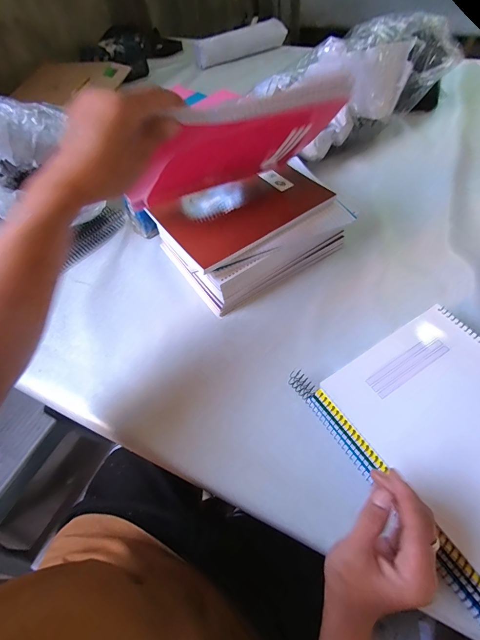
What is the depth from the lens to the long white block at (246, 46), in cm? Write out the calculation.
Opposite edges: (195, 57), (287, 29)
Real size across the line of sight ~ 30.4 cm
Apparent size = sqrt((287 - 195)**2 + (57 - 29)**2) = 96 px
Focal length ~ 310 px
Distance from the camera = focal length * real size / apparent size = 310 * 30.4 / 96 = 98.2 cm
